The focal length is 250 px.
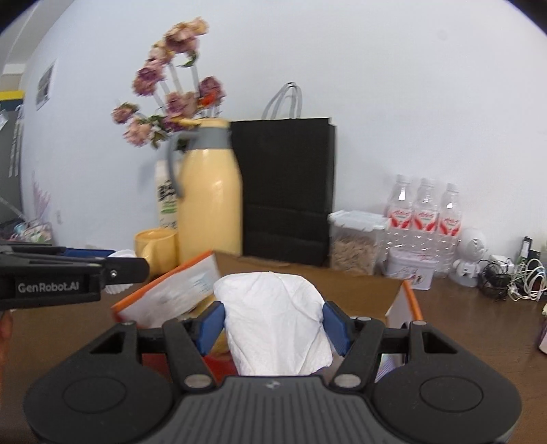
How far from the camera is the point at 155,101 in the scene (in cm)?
71.9

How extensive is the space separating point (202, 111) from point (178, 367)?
0.57 metres

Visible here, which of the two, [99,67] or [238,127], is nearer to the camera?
[238,127]

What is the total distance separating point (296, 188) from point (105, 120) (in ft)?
3.11

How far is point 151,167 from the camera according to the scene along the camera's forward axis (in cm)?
79.9

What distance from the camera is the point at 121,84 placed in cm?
75.6

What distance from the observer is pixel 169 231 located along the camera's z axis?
1.767 feet

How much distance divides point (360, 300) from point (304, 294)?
25.8 cm

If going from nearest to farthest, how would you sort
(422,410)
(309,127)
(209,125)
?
(422,410)
(209,125)
(309,127)

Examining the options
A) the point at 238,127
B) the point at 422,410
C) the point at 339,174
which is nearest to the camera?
the point at 422,410

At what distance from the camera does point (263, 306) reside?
0.471 feet

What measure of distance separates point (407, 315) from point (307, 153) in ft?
1.20

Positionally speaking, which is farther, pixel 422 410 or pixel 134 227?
pixel 134 227

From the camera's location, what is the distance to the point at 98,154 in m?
0.90

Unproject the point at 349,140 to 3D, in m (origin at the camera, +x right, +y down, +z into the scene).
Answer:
(0.182, -0.256, 0.562)

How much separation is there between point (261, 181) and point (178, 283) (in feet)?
1.20

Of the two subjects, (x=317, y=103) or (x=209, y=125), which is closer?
(x=209, y=125)

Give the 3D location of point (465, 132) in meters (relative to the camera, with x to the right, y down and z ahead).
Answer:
(0.466, -0.278, 0.443)

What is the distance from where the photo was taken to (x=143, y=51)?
684mm

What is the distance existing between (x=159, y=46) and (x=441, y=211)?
2.527 feet

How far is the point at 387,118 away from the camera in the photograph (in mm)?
512

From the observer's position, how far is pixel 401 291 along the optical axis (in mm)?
337

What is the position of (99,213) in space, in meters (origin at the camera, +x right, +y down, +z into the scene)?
(-0.818, -0.152, 0.985)
